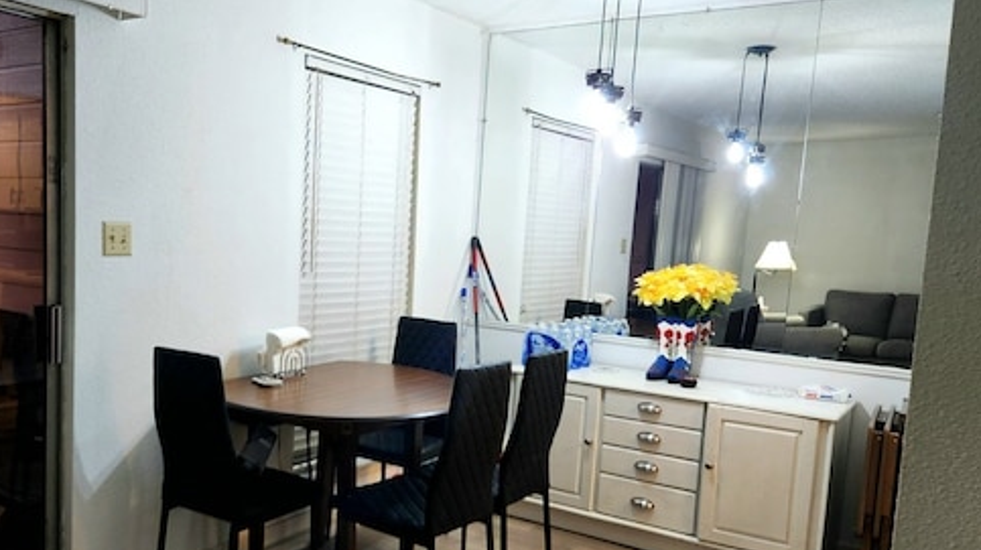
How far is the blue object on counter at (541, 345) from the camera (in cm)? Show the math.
Opposite edges: (522, 351), (566, 351)
Real size ≈ 22.0 cm
Size in the image = 566 − 522 = 44 px
Focal length ≈ 830 px
Depth = focal length × real size / size in the image = 830 × 22.0 / 44 = 415.0 cm
